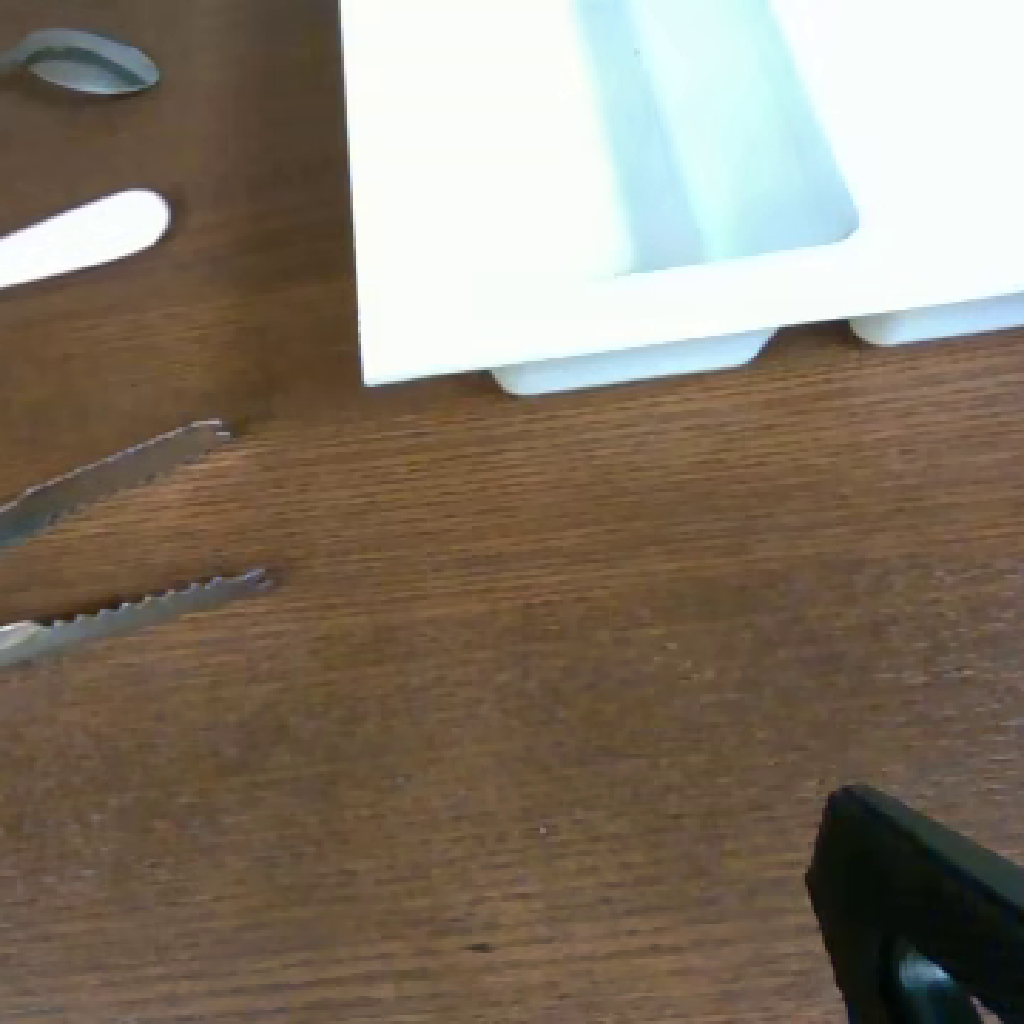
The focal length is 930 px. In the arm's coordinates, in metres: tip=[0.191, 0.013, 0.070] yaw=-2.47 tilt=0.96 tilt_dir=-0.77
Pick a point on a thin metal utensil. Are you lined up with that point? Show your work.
Thin metal utensil: at (18, 641)
Spot straight below the gripper: (453, 911)
Error right in the picture ≈ -0.095 m
Error up in the picture ≈ 0.055 m
Picture right, in the arm's axes = (cos(yaw), sin(yaw)) = (cos(-2.47), sin(-2.47)) = (-0.783, -0.622)
Picture up, in the arm's axes = (-sin(yaw), cos(yaw)) = (0.622, -0.783)
Move = error right * picture right + error up * picture up = -0.095 * (-0.783, -0.622) + 0.055 * (0.622, -0.783) = (0.109, 0.016) m
Goal = tip + move = (0.191, 0.013) + (0.109, 0.016) = (0.300, 0.029) m
Length of the move = sqrt(0.109^2 + 0.016^2) = 0.110 m
Lined up (within 0.02 m)? 0.110 >= 0.02, so no
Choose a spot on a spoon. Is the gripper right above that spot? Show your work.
Spoon: at (92, 66)
Spot straight below the gripper: (453, 911)
Error right in the picture ≈ -0.107 m
Error up in the picture ≈ 0.243 m
Picture right, in the arm's axes = (cos(yaw), sin(yaw)) = (cos(-2.47), sin(-2.47)) = (-0.783, -0.622)
Picture up, in the arm's axes = (-sin(yaw), cos(yaw)) = (0.622, -0.783)
Move = error right * picture right + error up * picture up = -0.107 * (-0.783, -0.622) + 0.243 * (0.622, -0.783) = (0.235, -0.124) m
Goal = tip + move = (0.191, 0.013) + (0.235, -0.124) = (0.426, -0.111) m
Length of the move = sqrt(0.235^2 + (-0.124)^2) = 0.266 m
Lined up (within 0.02 m)? 0.266 >= 0.02, so no
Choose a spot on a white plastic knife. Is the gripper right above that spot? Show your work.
White plastic knife: at (100, 231)
Spot straight below the gripper: (453, 911)
Error right in the picture ≈ -0.094 m
Error up in the picture ≈ 0.173 m
Picture right, in the arm's axes = (cos(yaw), sin(yaw)) = (cos(-2.47), sin(-2.47)) = (-0.783, -0.622)
Picture up, in the arm's axes = (-sin(yaw), cos(yaw)) = (0.622, -0.783)
Move = error right * picture right + error up * picture up = -0.094 * (-0.783, -0.622) + 0.173 * (0.622, -0.783) = (0.181, -0.077) m
Goal = tip + move = (0.191, 0.013) + (0.181, -0.077) = (0.372, -0.064) m
Length of the move = sqrt(0.181^2 + (-0.077)^2) = 0.197 m
Lined up (within 0.02 m)? 0.197 >= 0.02, so no
